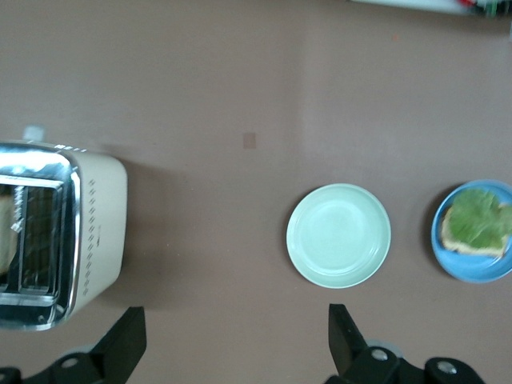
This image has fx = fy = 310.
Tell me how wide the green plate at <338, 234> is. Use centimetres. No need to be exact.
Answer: About 20 cm across.
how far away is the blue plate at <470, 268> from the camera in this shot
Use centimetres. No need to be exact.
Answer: Depth: 61 cm.
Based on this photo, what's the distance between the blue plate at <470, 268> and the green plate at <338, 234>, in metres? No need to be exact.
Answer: That's roughly 0.27 m.
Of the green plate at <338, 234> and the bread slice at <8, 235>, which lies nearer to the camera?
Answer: Closer: the bread slice
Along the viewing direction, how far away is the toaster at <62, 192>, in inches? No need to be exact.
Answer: 16 in or so.
